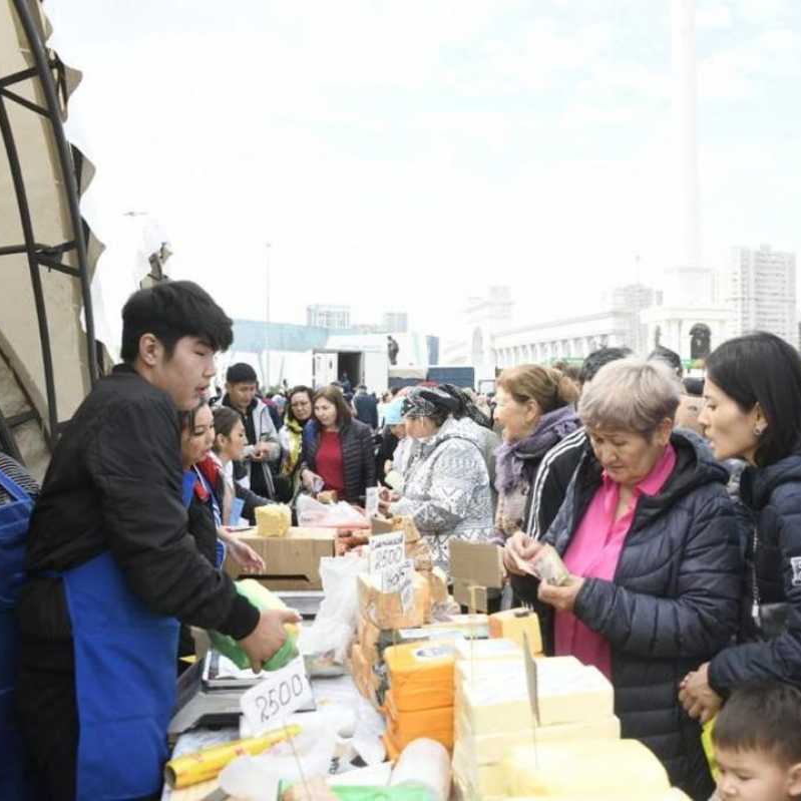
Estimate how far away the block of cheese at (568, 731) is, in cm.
162.6
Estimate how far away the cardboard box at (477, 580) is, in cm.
268.0
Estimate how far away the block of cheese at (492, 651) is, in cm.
199.4
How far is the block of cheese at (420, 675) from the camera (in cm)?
198.3
